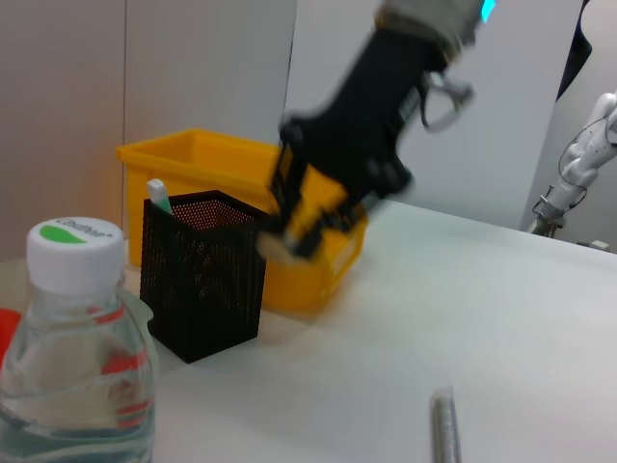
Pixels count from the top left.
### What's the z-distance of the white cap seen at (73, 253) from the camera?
8 in

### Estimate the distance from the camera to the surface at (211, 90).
29 in

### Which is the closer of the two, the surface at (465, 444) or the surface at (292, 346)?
The surface at (465, 444)

